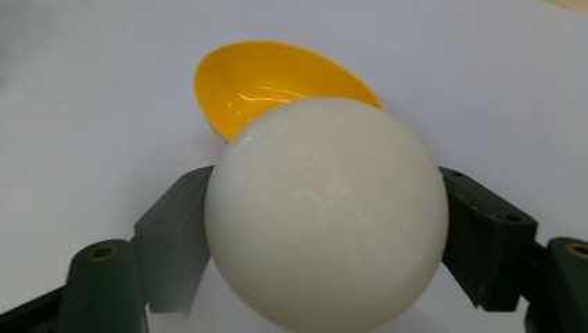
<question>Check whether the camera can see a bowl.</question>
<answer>Yep</answer>
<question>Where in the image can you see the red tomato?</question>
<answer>I don't see a red tomato.</answer>
